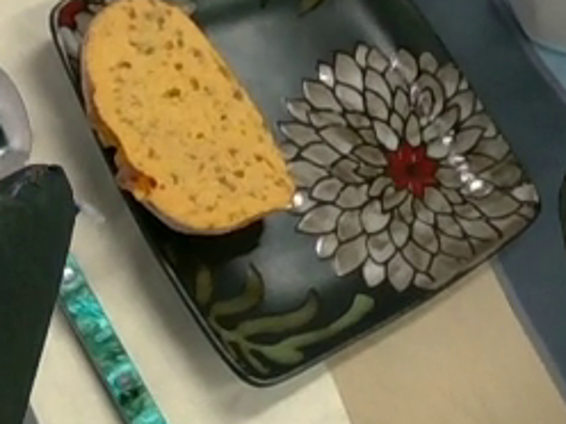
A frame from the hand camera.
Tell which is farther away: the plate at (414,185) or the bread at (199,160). The plate
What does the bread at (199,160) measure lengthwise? 11.0 cm
